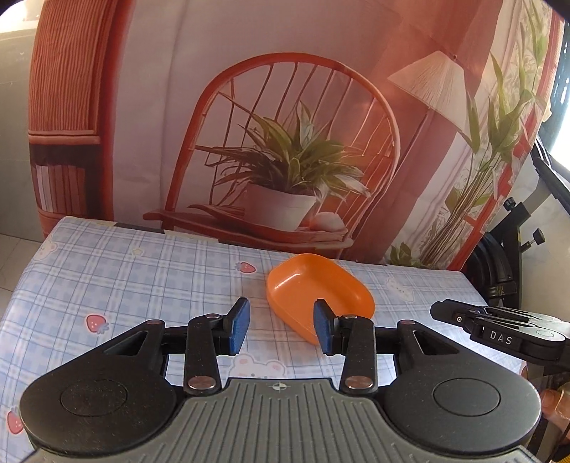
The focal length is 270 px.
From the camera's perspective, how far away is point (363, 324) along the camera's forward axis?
90mm

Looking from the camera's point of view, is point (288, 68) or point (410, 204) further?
point (410, 204)

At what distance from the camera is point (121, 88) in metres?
0.281

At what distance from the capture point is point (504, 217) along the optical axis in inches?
25.86

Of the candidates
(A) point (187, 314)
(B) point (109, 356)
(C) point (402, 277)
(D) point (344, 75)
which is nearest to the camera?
(B) point (109, 356)

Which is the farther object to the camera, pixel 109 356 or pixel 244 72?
pixel 244 72

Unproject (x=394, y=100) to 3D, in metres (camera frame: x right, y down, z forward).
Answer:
(0.192, -0.232, 0.371)

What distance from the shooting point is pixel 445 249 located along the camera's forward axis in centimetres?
64.9

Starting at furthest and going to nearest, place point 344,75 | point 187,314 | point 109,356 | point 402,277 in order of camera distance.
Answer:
point 402,277 → point 344,75 → point 187,314 → point 109,356

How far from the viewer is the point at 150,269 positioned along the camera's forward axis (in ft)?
0.994

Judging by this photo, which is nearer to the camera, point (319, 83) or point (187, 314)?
point (187, 314)

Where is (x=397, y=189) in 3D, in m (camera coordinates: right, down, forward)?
(0.239, -0.100, 0.498)

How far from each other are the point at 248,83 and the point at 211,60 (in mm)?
65

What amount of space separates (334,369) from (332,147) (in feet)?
1.093

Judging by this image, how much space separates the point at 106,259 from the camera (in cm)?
28.6

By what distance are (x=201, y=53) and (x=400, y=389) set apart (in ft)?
1.281

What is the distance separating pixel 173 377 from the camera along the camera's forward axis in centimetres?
20.8

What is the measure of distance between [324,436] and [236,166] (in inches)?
15.87

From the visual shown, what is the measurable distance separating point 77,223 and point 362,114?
1.580 feet

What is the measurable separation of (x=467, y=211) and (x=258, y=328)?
623 mm

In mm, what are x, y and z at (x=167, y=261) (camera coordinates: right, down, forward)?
(-147, 30, 325)

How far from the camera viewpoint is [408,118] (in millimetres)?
396

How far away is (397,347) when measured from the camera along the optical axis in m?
0.081
